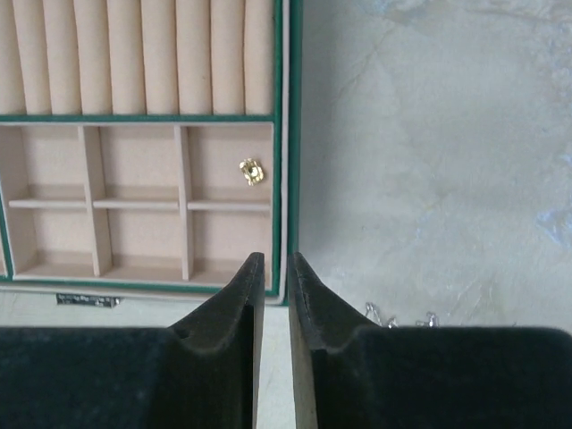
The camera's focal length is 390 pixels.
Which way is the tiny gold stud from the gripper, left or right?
Left.
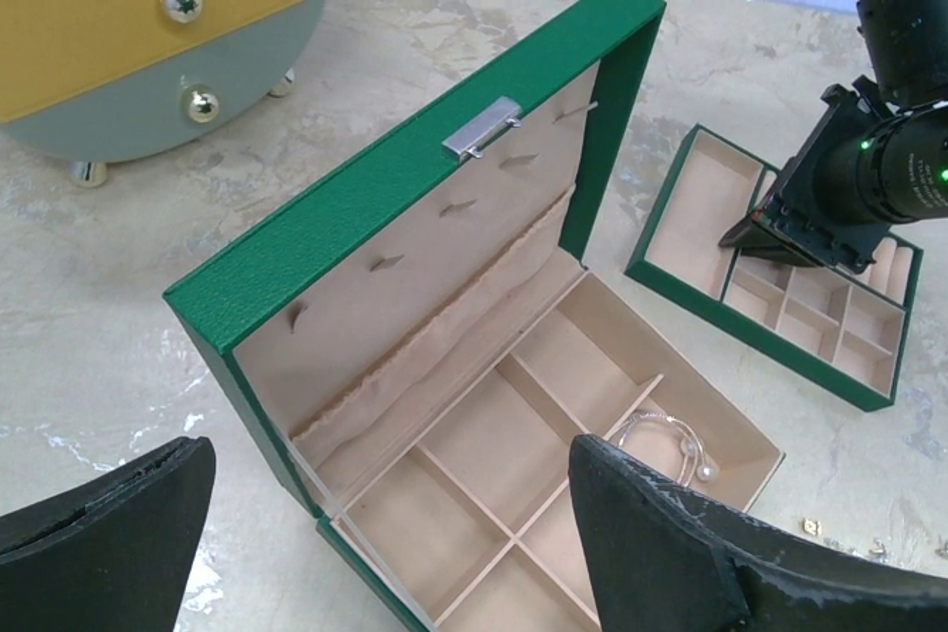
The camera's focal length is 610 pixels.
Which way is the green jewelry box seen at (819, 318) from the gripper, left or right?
Right.
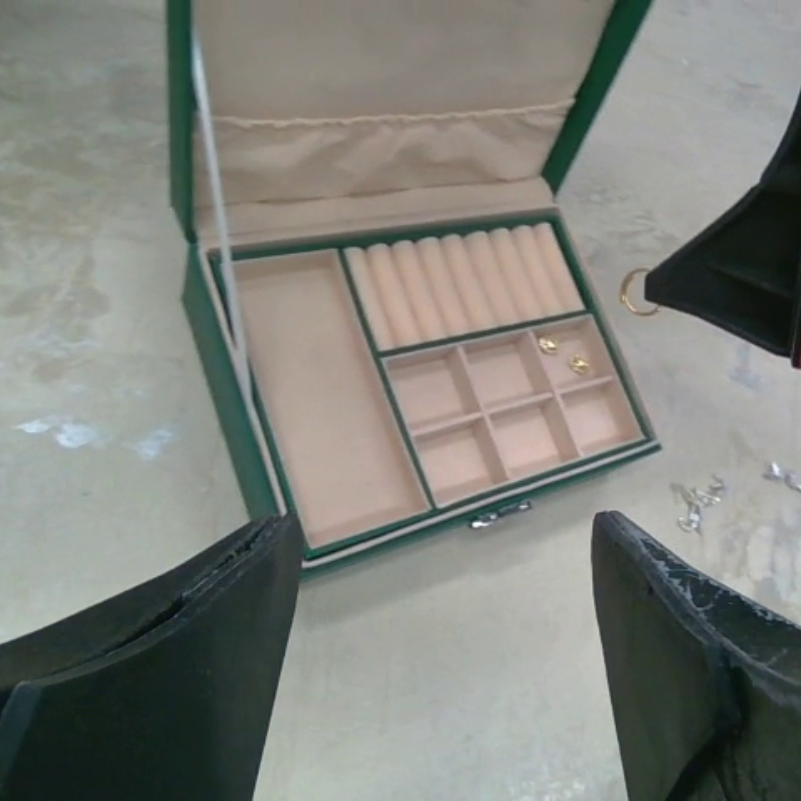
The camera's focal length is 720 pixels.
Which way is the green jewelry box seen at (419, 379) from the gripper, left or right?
Left.
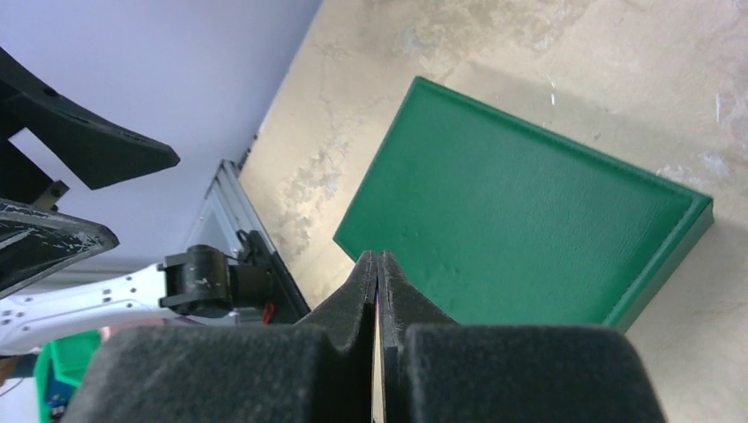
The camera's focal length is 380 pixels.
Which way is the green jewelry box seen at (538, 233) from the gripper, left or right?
Right.
